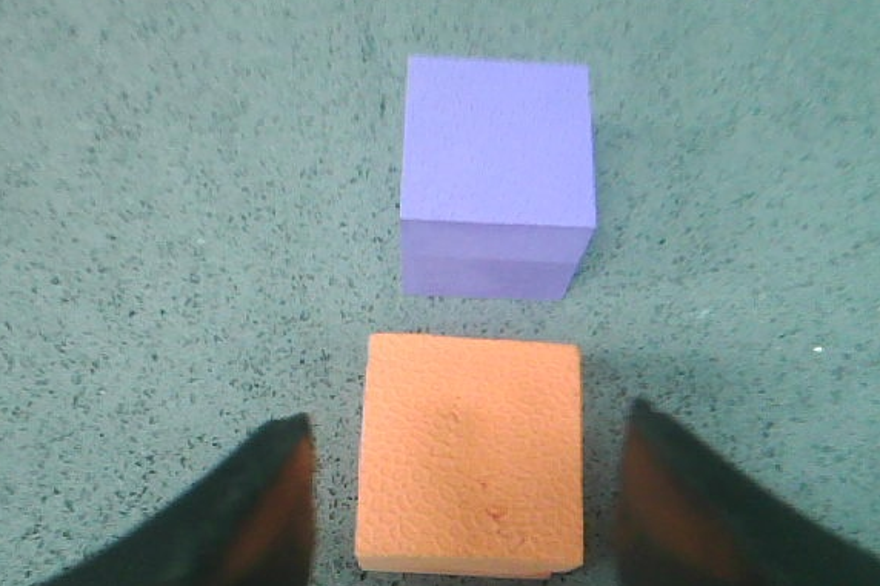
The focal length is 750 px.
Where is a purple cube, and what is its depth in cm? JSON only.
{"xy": [499, 200], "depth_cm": 23.3}
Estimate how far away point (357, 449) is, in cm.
26.1
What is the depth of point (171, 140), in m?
0.305
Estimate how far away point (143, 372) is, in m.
0.267
